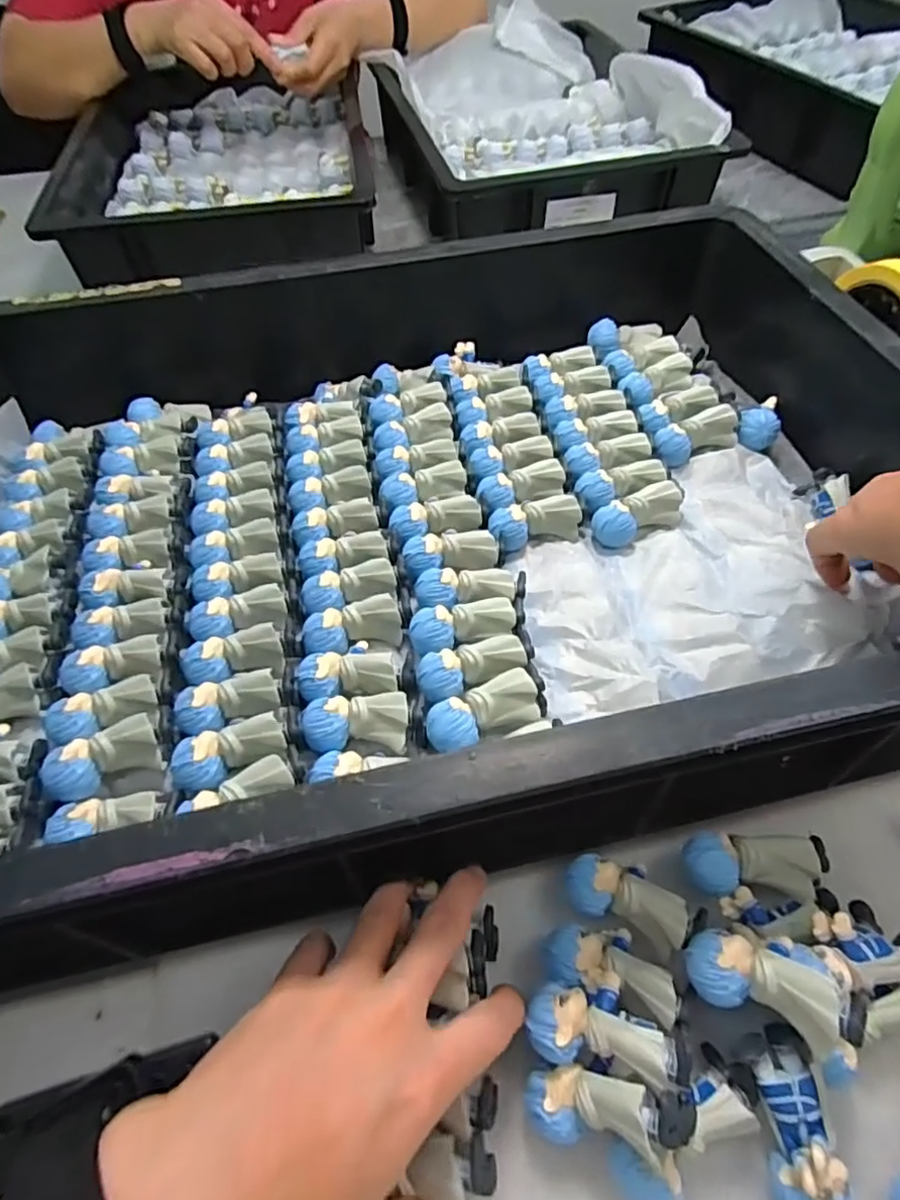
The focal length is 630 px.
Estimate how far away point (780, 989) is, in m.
0.232
